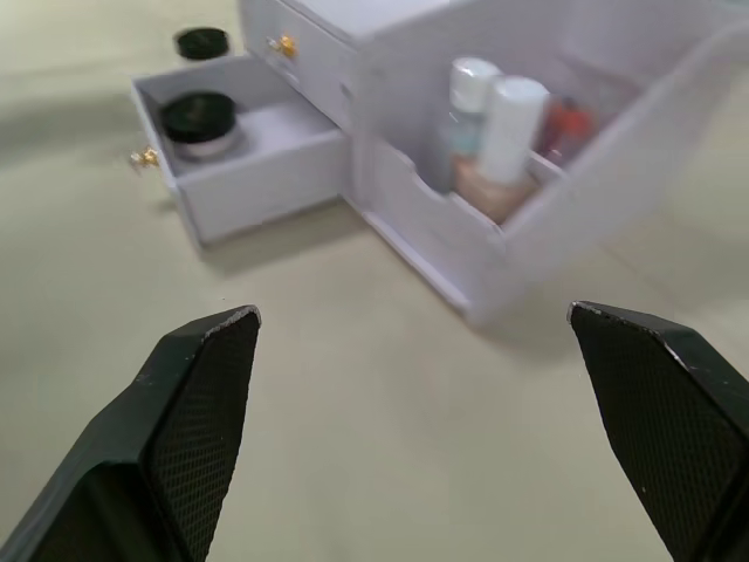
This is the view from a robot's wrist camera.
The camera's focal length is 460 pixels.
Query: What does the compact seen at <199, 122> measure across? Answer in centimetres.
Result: 4.9
